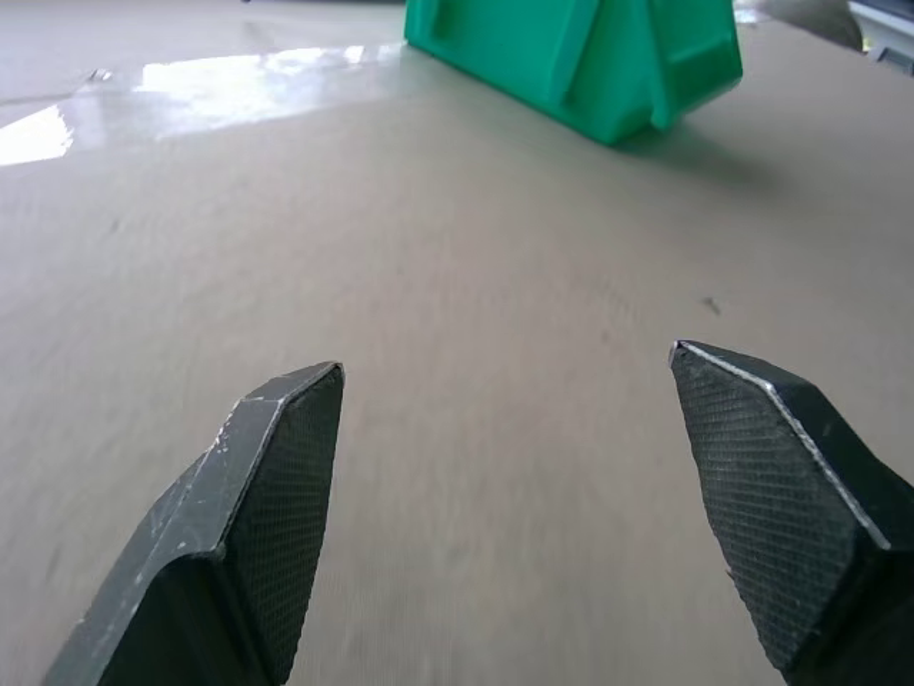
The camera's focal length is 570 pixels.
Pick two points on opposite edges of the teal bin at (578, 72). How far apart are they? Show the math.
Physical size ≈ 15.5 cm
Endpoints: (467, 72), (741, 72)
Size in pixels = 741 − 467 = 274 px
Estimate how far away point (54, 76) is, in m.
0.22
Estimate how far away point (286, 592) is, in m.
0.07
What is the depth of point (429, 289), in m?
0.18
